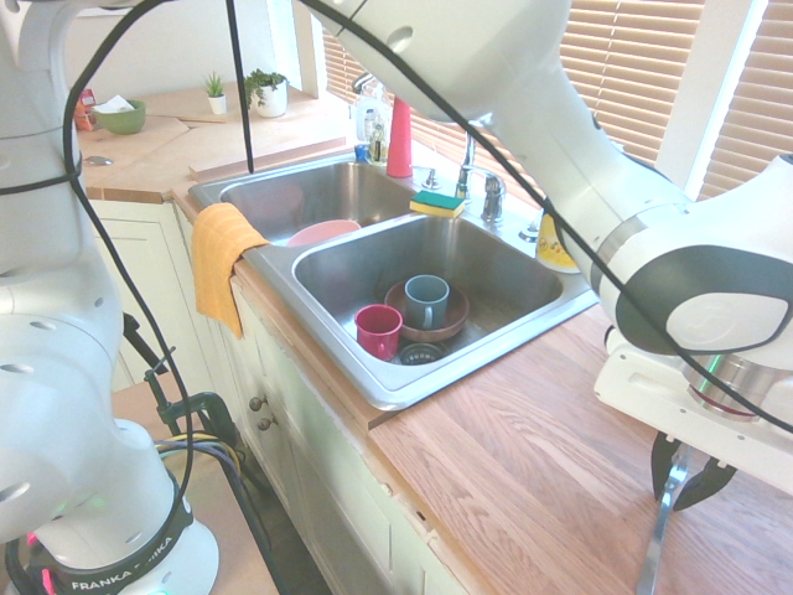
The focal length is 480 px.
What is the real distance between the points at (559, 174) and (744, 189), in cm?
11.8
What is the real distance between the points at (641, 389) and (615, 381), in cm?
2.3
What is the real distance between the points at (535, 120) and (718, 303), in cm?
16.6
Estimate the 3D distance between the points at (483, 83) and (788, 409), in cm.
31.7
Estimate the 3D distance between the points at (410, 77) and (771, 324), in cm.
25.9
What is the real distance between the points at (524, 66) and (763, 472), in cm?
38.1
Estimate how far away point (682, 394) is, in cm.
41.5
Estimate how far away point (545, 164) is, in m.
0.365
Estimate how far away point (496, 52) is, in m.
0.216
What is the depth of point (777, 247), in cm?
28.6
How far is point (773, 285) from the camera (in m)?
0.279
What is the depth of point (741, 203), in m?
0.294
